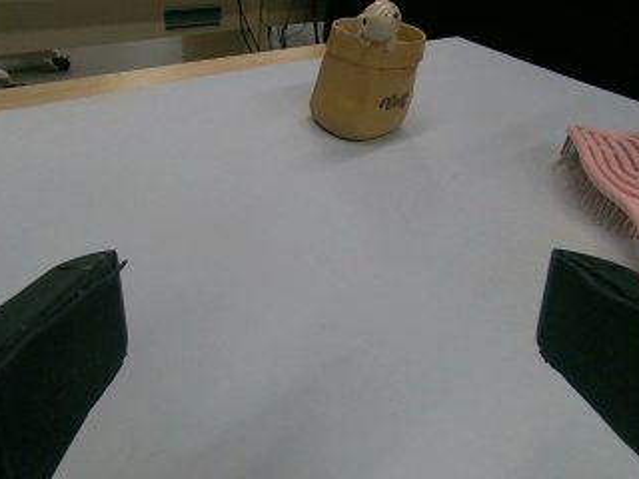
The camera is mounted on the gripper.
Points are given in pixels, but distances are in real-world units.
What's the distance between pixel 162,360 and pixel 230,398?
around 3.4 cm
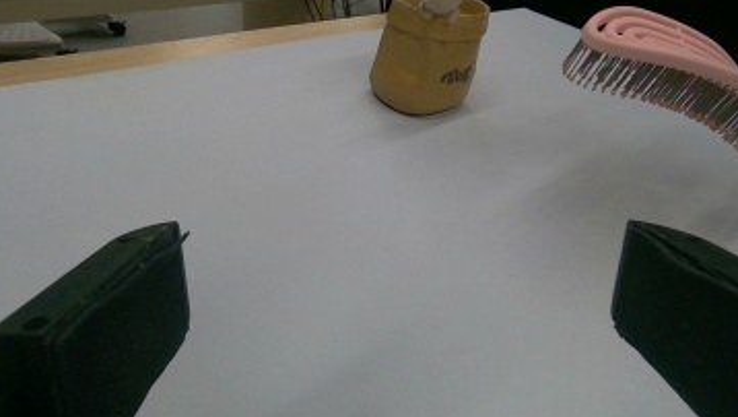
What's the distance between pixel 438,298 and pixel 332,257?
around 5.6 cm
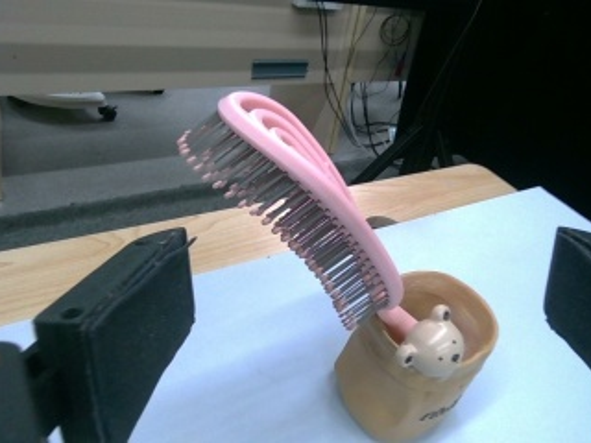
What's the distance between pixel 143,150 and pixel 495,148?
around 134.5 cm
